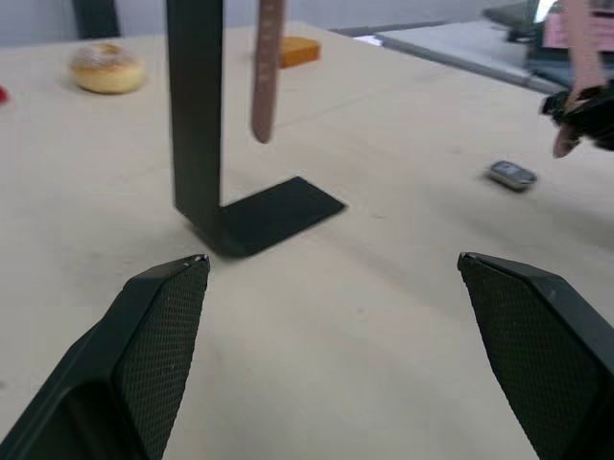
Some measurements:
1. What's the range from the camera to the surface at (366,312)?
~8.3 inches
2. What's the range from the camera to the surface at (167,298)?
~2.9 inches
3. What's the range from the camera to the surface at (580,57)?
~7.7 inches
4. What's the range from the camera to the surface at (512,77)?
~29.7 inches
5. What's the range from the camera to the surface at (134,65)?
~17.1 inches
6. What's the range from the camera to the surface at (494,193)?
~13.6 inches
